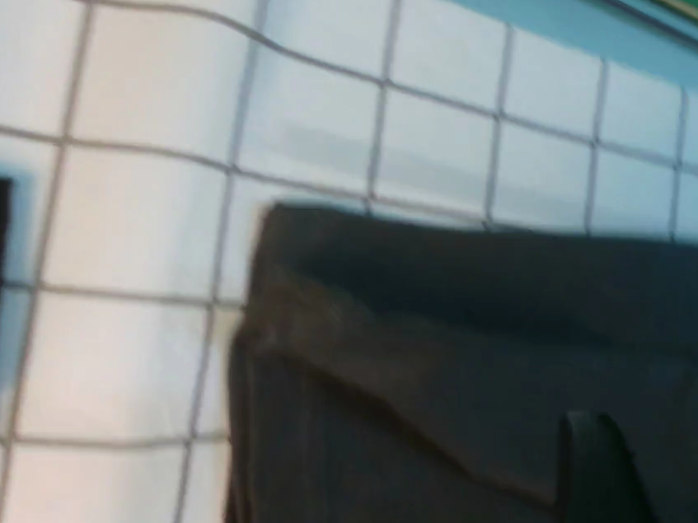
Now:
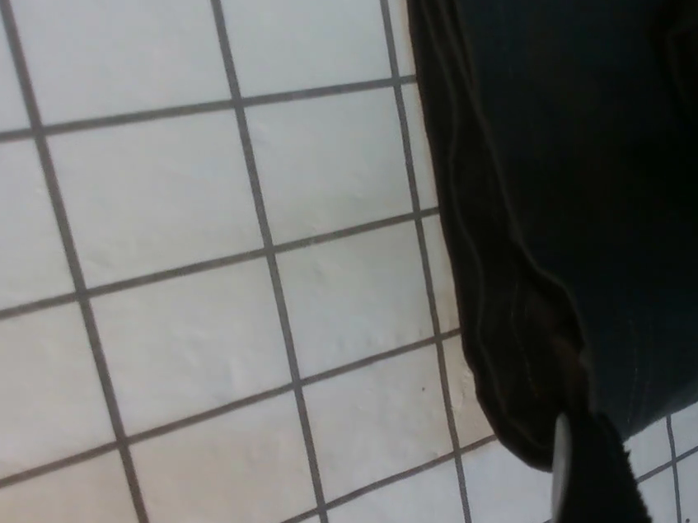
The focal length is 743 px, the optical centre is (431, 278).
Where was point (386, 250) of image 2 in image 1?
out of view
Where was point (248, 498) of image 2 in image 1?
out of view
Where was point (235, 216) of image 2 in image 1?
out of view
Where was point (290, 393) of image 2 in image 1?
out of view
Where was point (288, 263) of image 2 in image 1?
out of view
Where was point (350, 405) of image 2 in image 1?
out of view
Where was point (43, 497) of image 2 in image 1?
out of view
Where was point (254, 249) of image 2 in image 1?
out of view
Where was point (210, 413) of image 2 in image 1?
out of view
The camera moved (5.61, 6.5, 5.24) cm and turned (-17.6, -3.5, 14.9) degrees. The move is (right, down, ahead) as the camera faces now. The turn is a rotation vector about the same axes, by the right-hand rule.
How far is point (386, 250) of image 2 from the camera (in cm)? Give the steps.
In image 1: out of view, so can't triangulate
Depth ~ 21.6 cm
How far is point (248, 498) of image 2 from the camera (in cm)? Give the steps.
In image 1: out of view, so can't triangulate
Depth ~ 20.7 cm
